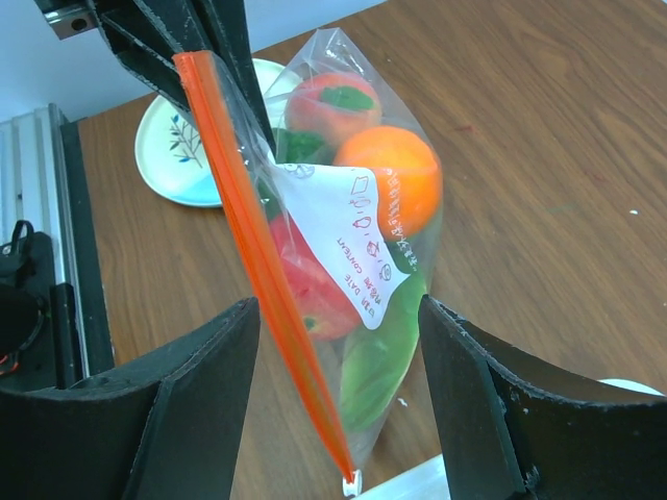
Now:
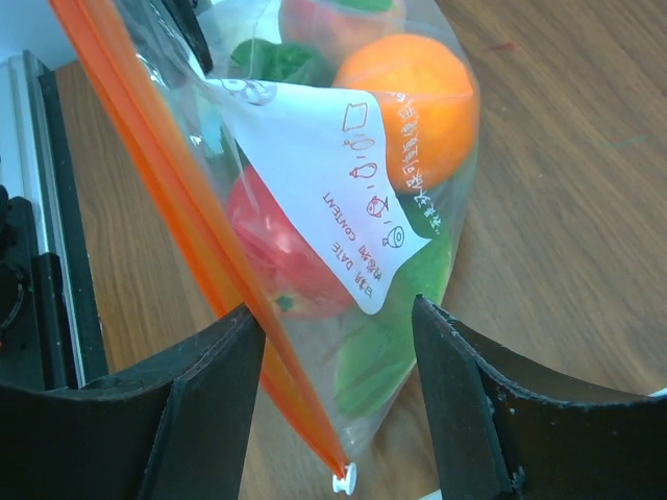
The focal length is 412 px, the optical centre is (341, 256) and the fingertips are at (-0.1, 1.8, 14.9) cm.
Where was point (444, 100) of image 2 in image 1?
[418, 172]
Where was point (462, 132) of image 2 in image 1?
[430, 195]
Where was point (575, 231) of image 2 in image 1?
[520, 277]
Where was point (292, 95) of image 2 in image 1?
[322, 172]
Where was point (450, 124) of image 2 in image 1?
[422, 189]
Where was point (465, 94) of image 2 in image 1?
[432, 167]
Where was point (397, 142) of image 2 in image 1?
[386, 202]
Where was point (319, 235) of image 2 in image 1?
[335, 269]
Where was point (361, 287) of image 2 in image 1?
[366, 308]
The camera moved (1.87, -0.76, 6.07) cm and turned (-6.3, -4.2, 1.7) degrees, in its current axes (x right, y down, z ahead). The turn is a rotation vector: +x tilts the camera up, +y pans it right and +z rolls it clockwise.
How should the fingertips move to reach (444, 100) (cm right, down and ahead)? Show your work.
Same point in image 1: (418, 172)
Lens distortion: too large to triangulate
Depth ≈ 16.8 cm
Right of the camera = (x - centre x) * depth / focal length = (444 - 341) * 16.8 / 412 = 4.2 cm
Down from the camera = (y - centre y) * depth / focal length = (100 - 256) * 16.8 / 412 = -6.4 cm
Offset = (right, down, depth) - fingertips = (4.2, -6.4, 16.8) - (-0.1, 1.8, 14.9) = (4.3, -8.2, 1.9) cm
Would closing now pinch that exact spot? no
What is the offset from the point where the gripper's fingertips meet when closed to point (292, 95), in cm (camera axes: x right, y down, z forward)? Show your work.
Same point in image 1: (322, 172)
Lens distortion: small
With the camera's turn undone = (322, 172) rotated by (6.3, 4.2, -1.7) degrees = (349, 124)
Disparity in x = 349 - 292 = 57 px
Pixels from centre = 349 - 341 = 8 px
Depth = (focal length * move right - pixels from centre * move ahead) / disparity = (412 * 1.87 - 8 * 6.07) / 57 = (770.44 - 48.56) / 57 = 721.88 / 57 = 12.7 cm
Right of the camera = (x - centre x) * depth / focal length = (292 - 341) * 12.7 / 412 = -1.5 cm
Down from the camera = (y - centre y) * depth / focal length = (95 - 256) * 12.7 / 412 = -5.0 cm
Offset = (right, down, depth) - fingertips = (-1.5, -5.0, 12.7) - (-0.1, 1.8, 14.9) = (-1.4, -6.8, -2.2) cm
Would closing now pinch that exact spot? no
